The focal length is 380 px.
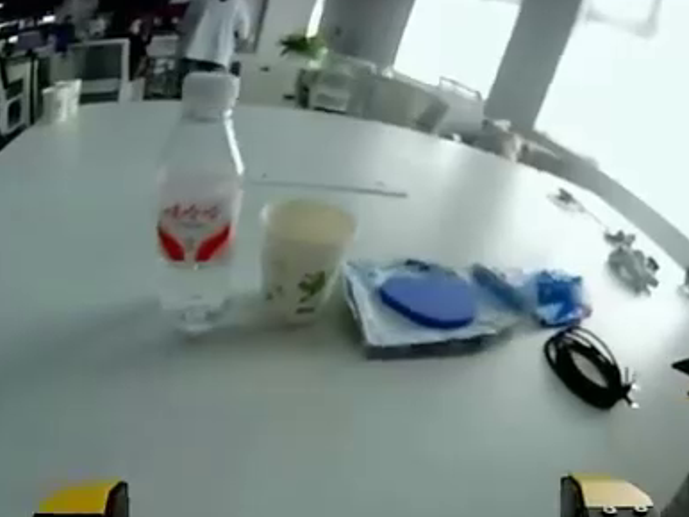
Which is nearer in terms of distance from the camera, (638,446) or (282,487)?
(282,487)

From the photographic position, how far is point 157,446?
0.583 ft

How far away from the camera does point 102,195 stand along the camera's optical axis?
40.2cm

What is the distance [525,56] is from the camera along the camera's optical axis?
2542 millimetres

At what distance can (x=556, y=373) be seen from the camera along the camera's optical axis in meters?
0.332

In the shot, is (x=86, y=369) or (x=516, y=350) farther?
(x=516, y=350)

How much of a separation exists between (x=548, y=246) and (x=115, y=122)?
0.922 m

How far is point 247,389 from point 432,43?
431.0 centimetres

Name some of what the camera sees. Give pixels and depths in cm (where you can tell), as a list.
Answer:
- white table (259, 471): 18.4 cm
- coiled black cable (591, 364)
- clear water bottle (199, 205)
- paper cup (306, 255): 25.3 cm
- blue tissue pack (538, 296)

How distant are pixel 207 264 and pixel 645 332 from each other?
0.681 metres

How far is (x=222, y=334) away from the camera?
0.266 metres

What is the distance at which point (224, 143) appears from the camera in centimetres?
20.8

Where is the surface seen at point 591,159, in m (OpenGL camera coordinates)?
(1.694, 0.762, -2.168)

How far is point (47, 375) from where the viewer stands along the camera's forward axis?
0.188 meters

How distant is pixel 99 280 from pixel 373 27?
5.218 m

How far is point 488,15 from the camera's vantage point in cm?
291.2

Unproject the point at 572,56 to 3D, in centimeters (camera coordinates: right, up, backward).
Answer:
(168.0, 160.6, -217.7)

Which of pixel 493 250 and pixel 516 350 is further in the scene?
pixel 493 250
